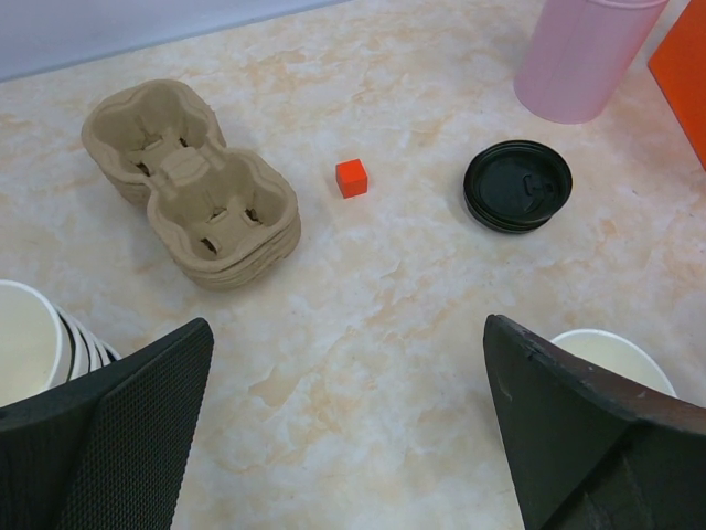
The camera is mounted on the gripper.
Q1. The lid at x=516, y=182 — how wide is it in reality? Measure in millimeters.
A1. Roughly 97 millimeters

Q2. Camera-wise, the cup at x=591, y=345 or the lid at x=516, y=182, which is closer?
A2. The cup

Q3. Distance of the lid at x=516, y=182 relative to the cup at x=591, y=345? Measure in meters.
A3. Roughly 0.203 meters

